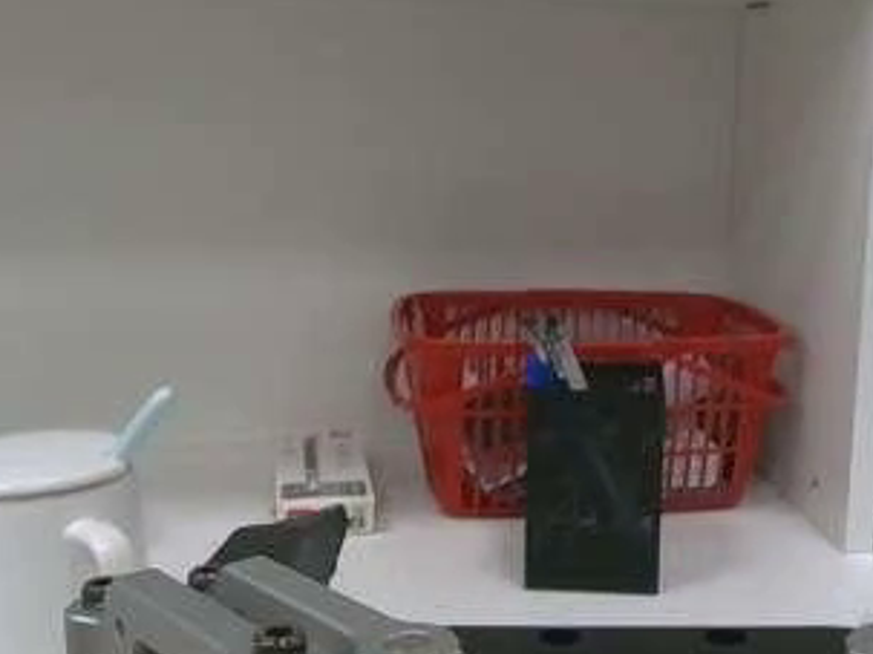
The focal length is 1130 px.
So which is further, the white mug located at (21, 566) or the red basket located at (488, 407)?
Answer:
The red basket.
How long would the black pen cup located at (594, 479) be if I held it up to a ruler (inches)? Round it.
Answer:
5in.
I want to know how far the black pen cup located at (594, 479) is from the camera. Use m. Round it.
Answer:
0.58m.
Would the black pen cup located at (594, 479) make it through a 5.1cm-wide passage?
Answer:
No.
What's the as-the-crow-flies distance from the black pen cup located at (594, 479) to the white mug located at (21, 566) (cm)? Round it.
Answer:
27cm.
